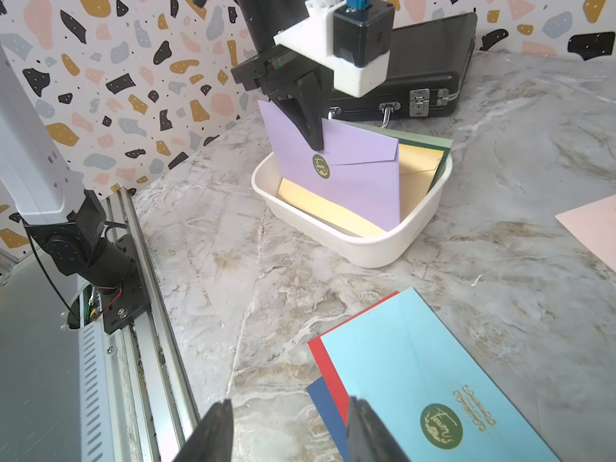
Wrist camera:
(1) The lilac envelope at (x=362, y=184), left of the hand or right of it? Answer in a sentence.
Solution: Aligning the TCP with the lilac envelope at (x=362, y=184) requires a shift to the right.
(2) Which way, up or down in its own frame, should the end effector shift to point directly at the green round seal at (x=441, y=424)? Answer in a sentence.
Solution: In the gripper's own frame, the vertical direction toward the green round seal at (x=441, y=424) is down.
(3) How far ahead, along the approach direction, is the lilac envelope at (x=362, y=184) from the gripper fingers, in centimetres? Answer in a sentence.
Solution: In the pointing direction, the distance still to close between the jaws and the lilac envelope at (x=362, y=184) is 24.7 centimetres.
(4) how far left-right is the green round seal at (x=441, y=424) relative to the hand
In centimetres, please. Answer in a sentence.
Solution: Laterally, the green round seal at (x=441, y=424) lies away from the gripper tips by 12.0 centimetres right.
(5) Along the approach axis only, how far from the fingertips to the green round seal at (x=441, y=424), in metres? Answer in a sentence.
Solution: In the gripper's forward direction, the gap from the tips to the green round seal at (x=441, y=424) measures 0.085 metres.
